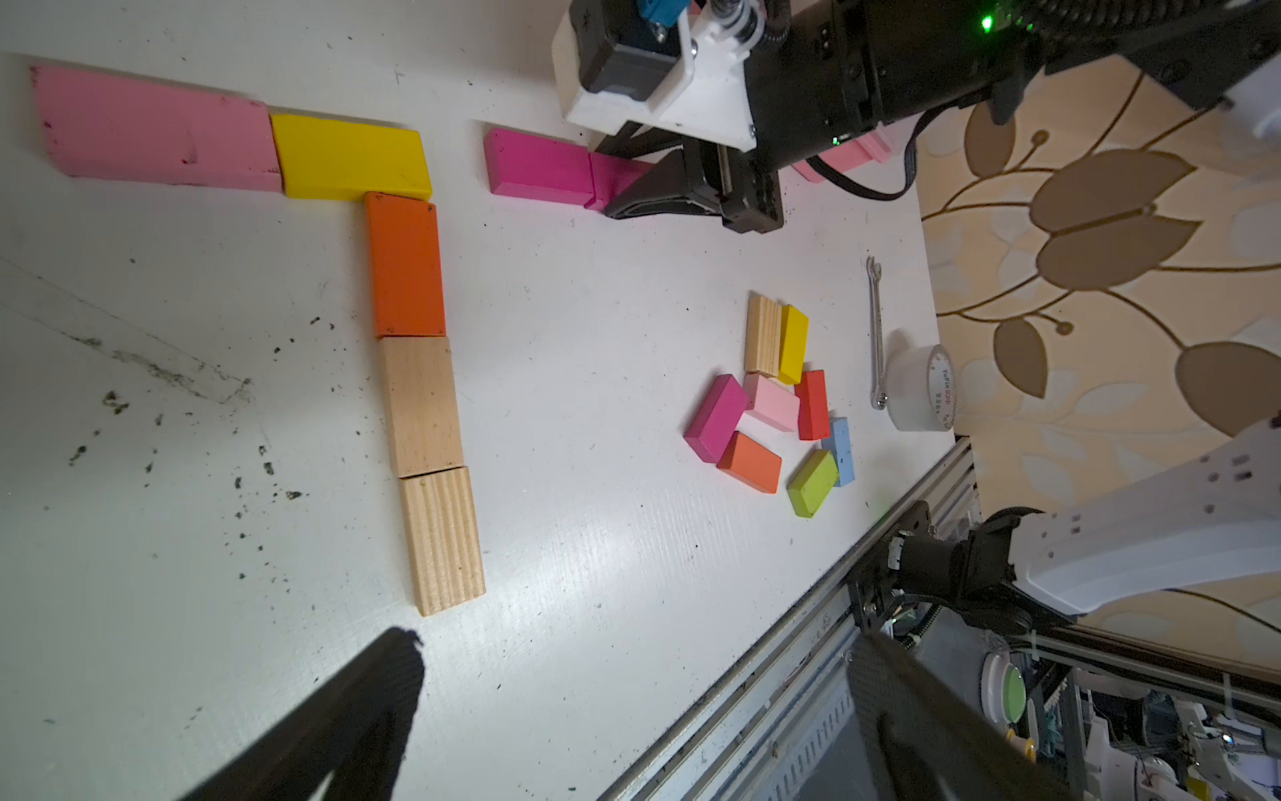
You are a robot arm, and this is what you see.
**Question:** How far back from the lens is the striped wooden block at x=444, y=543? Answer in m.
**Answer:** Around 0.209 m.

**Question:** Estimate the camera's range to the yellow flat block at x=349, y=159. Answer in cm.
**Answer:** Around 19.5 cm.

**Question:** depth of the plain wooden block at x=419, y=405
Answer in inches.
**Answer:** Around 8.1 in.

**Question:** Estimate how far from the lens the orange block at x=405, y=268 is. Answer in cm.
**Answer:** Around 20.5 cm.

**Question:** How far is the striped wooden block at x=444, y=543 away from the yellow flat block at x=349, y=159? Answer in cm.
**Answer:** Around 16.5 cm.

